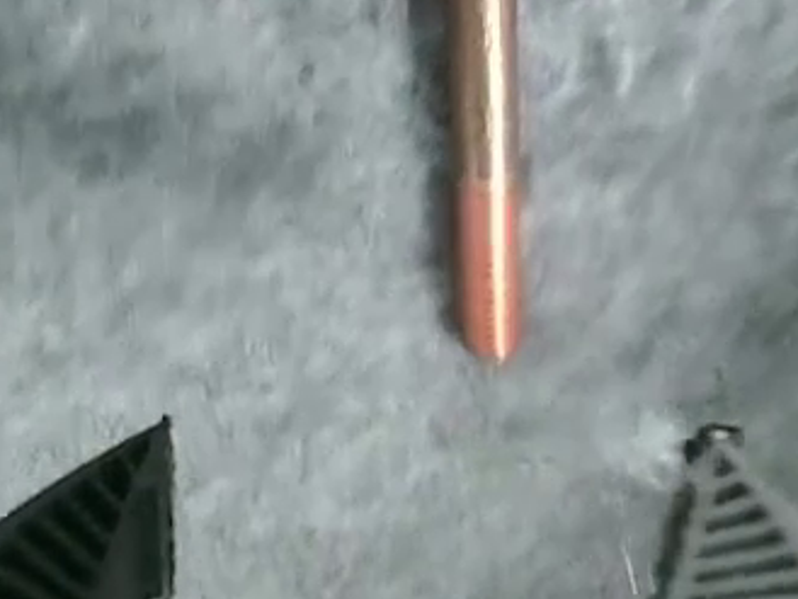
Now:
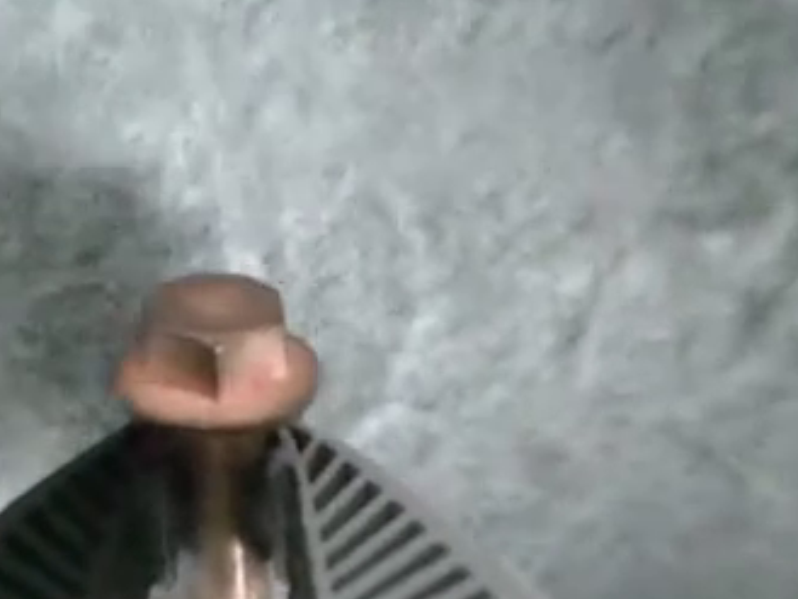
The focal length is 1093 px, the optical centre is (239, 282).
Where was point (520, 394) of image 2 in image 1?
out of view
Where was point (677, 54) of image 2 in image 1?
out of view
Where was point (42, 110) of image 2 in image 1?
out of view
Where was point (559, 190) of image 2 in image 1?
out of view
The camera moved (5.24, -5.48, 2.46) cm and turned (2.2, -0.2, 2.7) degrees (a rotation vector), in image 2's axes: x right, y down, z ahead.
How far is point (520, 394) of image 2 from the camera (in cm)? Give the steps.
Same point in image 1: out of view, so can't triangulate
Depth ~ 13.1 cm
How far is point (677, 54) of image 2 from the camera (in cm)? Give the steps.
Same point in image 1: out of view, so can't triangulate
Depth ~ 11.9 cm
